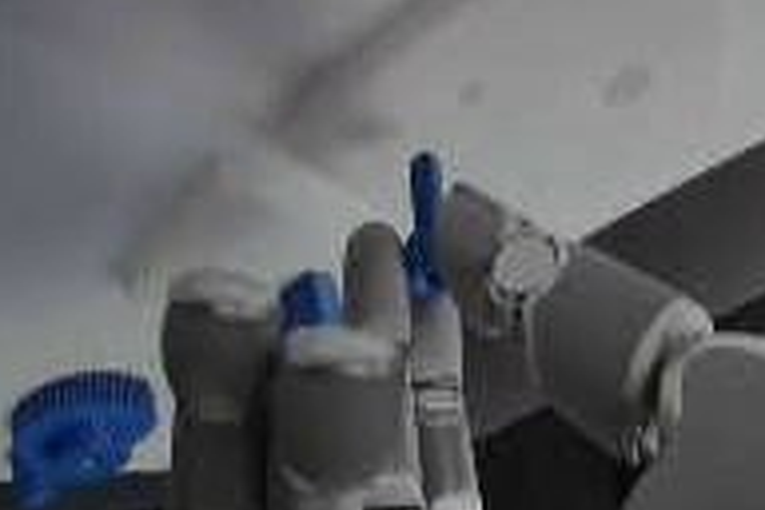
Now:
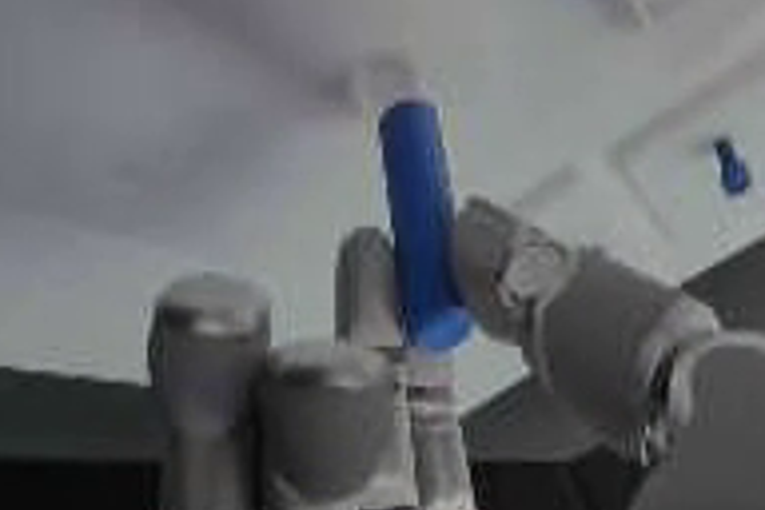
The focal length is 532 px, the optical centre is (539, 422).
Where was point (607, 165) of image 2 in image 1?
[275, 155]
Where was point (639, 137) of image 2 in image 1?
[313, 104]
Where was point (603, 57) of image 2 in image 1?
out of view
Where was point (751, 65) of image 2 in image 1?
out of view
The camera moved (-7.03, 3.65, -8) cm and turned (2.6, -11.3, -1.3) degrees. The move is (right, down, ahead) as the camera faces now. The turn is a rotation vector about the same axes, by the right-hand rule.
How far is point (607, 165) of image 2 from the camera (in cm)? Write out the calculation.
Match in image 1: (275, 155)
Lens distortion: too large to triangulate
Depth by eye ≈ 21.4 cm
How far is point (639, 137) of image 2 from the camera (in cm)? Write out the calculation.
Match in image 1: (313, 104)
Lens distortion: too large to triangulate
Depth by eye ≈ 20.3 cm
